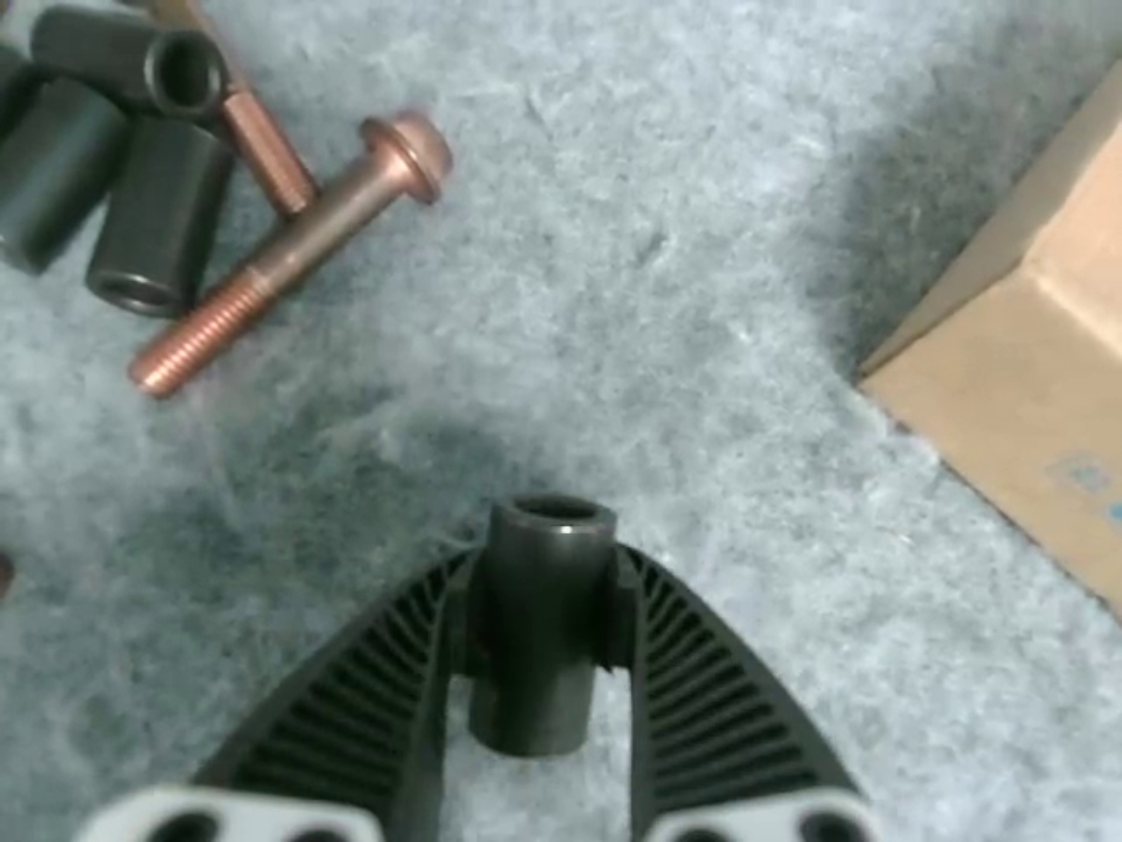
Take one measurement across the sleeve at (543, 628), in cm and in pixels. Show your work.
True size: about 3.9 cm
Endpoints: (543, 495), (543, 755)
Size in pixels = 755 - 495 = 260 px
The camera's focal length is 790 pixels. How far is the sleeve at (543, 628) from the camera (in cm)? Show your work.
Depth = focal length * true size / size in pixels = 790 * 3.9 / 260 = 11.8 cm
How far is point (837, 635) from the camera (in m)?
0.149
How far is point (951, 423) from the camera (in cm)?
15.1
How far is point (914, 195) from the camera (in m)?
0.185
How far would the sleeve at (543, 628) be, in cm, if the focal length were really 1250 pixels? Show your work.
Depth = focal length * true size / size in pixels = 1250 * 3.9 / 260 = 18.8 cm
